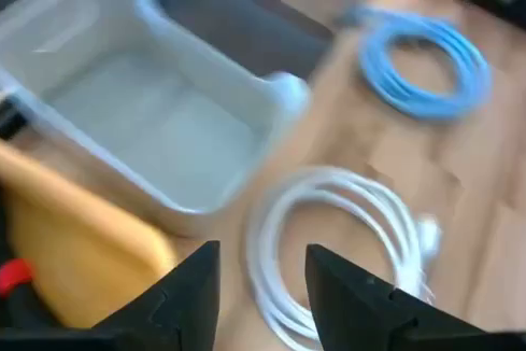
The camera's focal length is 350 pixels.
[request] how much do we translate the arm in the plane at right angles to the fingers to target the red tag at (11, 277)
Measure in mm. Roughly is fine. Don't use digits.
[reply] one hundred fifty-one millimetres left, then sixty-seven millimetres down
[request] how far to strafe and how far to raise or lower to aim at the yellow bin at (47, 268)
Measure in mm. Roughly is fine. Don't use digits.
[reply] one hundred forty-eight millimetres left, then eighty-three millimetres down
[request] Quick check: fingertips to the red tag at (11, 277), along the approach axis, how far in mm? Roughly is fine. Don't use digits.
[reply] ninety-two millimetres
